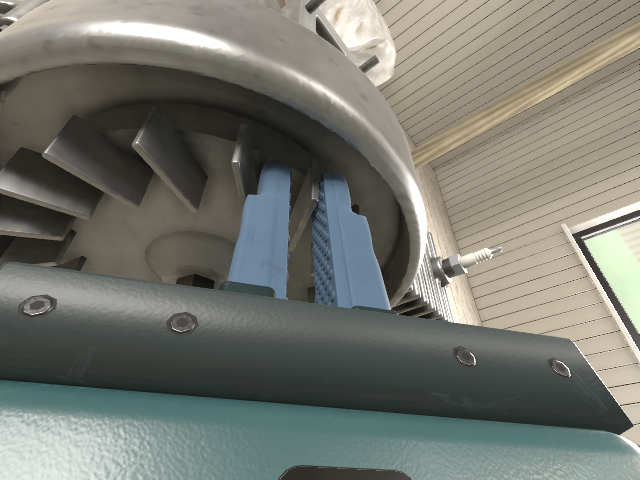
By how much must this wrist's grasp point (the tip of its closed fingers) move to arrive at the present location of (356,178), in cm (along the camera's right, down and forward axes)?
(2.6, -1.0, 3.4)

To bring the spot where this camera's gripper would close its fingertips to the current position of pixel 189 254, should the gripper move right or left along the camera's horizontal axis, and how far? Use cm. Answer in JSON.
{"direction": "left", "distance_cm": 5.7}

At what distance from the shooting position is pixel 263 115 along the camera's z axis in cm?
15.7

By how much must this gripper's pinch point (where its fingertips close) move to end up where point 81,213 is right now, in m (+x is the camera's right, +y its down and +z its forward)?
(-0.087, 0.011, -0.008)

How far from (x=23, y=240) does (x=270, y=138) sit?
13.8 cm

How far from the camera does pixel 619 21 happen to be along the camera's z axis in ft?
8.899

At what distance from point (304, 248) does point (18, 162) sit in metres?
0.126

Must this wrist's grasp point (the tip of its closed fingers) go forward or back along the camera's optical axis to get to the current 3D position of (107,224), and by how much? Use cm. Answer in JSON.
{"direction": "forward", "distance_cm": 2.6}

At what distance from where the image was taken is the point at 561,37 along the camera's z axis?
2.799 m

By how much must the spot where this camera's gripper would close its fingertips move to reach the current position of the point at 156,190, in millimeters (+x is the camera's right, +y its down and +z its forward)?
(-64, 0, 9)

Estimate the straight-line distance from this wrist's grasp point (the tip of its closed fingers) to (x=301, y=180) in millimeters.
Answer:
8

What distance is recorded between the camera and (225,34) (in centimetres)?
11.6

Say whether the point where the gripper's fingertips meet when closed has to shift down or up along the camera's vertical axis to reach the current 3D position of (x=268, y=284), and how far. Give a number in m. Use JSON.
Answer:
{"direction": "down", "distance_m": 0.032}

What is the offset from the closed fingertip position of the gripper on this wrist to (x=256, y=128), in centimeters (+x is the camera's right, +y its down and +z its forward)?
(-1.9, -2.6, 0.3)

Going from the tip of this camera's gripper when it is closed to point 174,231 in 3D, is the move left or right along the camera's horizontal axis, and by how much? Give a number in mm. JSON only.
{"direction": "left", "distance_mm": 64}

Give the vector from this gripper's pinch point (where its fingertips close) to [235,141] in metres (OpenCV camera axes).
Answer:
(-0.026, -0.017, -0.008)

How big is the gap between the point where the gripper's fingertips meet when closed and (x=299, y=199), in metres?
0.009

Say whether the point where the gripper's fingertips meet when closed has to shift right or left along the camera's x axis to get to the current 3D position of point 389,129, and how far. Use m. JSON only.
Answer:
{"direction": "right", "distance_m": 0.036}

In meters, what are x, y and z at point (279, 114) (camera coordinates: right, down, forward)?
(-0.018, -0.054, 0.157)

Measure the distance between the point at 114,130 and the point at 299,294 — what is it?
134 mm
